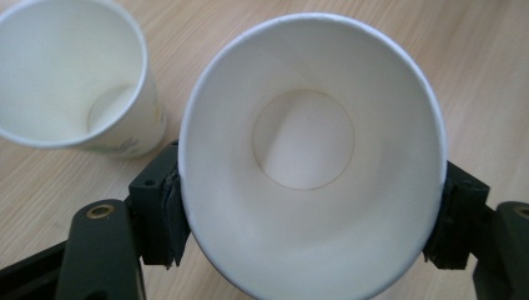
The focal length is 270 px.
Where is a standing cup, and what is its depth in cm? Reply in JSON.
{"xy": [69, 75], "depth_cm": 15.8}
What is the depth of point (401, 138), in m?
0.087
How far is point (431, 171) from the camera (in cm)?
7.7
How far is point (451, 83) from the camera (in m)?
0.231
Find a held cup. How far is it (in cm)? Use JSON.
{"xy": [312, 155], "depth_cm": 13.0}
